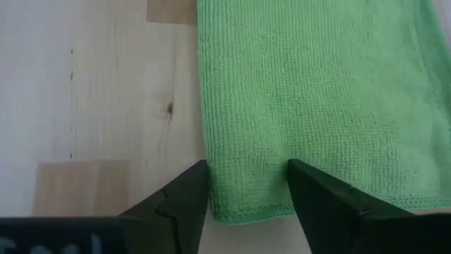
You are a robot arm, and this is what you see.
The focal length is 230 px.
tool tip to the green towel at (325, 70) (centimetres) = 7
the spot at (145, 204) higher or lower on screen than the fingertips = lower
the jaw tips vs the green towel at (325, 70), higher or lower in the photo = lower
